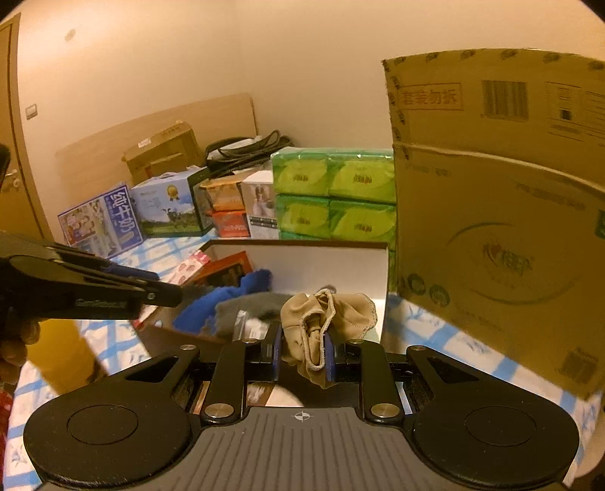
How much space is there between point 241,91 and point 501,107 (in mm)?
1836

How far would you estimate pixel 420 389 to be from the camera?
0.229 ft

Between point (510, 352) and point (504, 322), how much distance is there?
0.050m

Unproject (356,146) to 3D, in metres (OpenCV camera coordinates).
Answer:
(0.238, -0.497, 1.146)

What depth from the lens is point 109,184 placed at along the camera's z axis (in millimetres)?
1358

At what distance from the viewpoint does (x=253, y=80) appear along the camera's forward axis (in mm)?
1560

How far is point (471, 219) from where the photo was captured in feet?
1.006

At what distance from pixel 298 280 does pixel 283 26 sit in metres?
1.450

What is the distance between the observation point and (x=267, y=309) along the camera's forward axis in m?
0.430

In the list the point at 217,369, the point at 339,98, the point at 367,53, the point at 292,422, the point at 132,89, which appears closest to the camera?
the point at 292,422

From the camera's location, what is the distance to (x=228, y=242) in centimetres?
52.5

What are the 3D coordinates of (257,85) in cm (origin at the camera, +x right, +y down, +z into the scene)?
(-28.6, -112.9, 155.0)

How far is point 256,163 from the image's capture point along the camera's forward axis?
4.396ft

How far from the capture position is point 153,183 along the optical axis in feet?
2.723

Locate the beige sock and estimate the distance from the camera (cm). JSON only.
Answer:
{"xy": [329, 314], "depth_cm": 13.5}

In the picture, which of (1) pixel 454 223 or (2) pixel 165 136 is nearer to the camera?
(1) pixel 454 223

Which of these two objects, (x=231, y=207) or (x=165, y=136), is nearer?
(x=231, y=207)

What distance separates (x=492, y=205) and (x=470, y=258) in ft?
0.279
